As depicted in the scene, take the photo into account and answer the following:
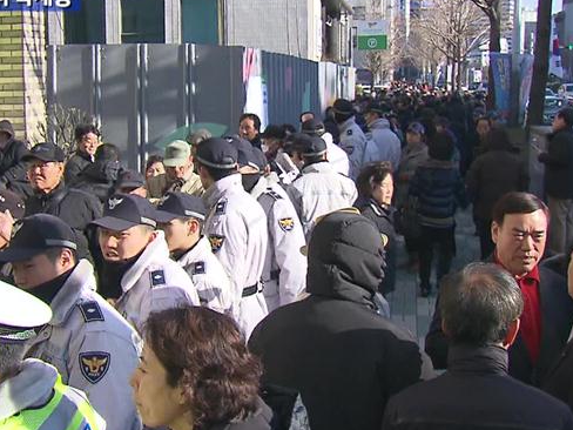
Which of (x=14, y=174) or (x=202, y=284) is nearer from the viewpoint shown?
(x=202, y=284)

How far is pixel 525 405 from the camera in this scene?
2623 mm

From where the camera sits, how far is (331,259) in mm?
3355

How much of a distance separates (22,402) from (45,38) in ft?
39.8

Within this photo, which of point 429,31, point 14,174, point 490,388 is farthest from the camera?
point 429,31

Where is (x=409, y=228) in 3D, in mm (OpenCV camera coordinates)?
(1277, 140, 9476)

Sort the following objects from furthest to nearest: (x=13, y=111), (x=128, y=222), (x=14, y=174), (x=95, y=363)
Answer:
(x=13, y=111) → (x=14, y=174) → (x=128, y=222) → (x=95, y=363)

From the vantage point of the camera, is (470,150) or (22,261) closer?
(22,261)

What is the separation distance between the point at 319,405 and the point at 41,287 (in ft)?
4.46

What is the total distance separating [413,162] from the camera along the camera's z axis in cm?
1097

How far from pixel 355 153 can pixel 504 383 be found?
949cm

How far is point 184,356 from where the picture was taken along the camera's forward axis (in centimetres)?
259

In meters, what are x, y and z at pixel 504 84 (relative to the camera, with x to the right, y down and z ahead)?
(5.34, -3.22, 22.39)

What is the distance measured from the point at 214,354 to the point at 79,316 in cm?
109

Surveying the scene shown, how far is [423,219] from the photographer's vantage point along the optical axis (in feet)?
31.3

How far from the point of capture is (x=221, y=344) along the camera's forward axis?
261 centimetres

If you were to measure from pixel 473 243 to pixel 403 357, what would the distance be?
393 inches

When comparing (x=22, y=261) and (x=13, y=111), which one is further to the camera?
(x=13, y=111)

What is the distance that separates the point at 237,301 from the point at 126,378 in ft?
7.40

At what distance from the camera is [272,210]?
20.3 ft

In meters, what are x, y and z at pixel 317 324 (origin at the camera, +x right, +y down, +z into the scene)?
(0.11, 0.40, 3.26)

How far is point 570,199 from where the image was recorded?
1045 cm

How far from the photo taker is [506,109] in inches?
877
